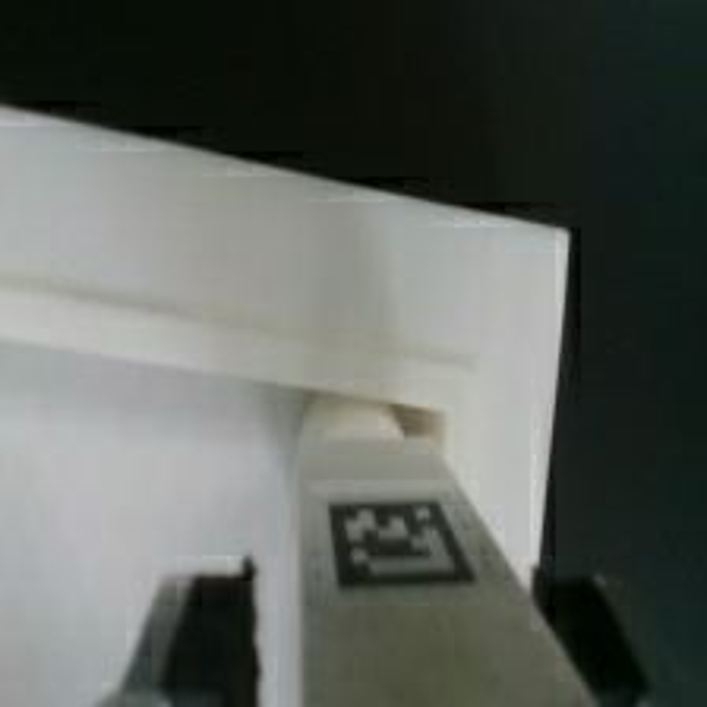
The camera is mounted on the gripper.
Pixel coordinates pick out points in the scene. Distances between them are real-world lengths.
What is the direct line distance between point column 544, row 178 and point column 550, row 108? Looks like 0.011 meters.
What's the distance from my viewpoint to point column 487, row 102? Maybe 0.141 meters.
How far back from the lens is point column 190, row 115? Somewhere near 0.132 meters.
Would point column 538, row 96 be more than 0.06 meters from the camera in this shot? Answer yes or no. Yes
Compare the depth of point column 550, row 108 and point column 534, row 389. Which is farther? I think point column 550, row 108.
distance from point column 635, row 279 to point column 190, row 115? I'd say 0.132 meters.
